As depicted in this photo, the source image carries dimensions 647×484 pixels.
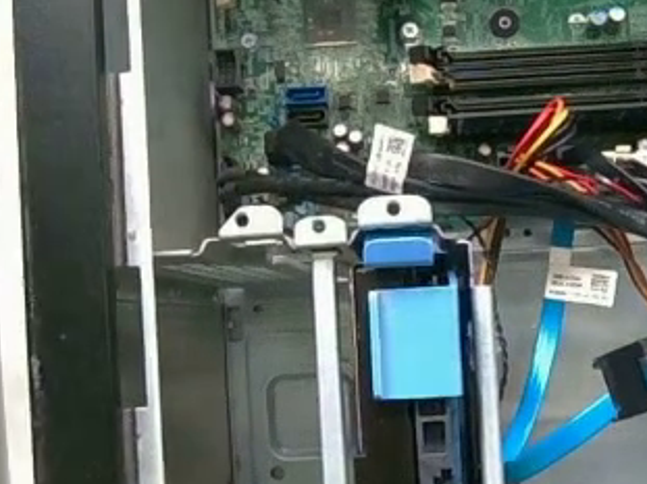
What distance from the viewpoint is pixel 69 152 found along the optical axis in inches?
7.48

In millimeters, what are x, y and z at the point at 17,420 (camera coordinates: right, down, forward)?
(-133, 79, 370)

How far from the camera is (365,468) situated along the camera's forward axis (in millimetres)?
195

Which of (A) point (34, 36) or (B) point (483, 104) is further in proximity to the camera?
(B) point (483, 104)

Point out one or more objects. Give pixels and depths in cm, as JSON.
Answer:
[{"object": "disk", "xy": [417, 345], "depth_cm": 19.2}]

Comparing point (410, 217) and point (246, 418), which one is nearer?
point (410, 217)

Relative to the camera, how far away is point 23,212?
7.49 inches

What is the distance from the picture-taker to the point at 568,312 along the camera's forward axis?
340 mm

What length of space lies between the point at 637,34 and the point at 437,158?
128 millimetres

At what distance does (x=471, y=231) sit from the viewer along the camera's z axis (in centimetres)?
28.4

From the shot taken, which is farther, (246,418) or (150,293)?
(246,418)

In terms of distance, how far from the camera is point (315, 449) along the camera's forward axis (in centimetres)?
34.5

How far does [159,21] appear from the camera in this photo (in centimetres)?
29.1

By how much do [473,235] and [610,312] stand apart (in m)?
0.094

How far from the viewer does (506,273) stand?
34.1cm

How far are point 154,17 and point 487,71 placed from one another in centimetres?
12.8

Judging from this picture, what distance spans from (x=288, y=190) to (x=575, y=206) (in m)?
0.097

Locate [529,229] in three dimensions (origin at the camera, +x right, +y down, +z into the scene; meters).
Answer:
(0.085, -0.005, 0.336)
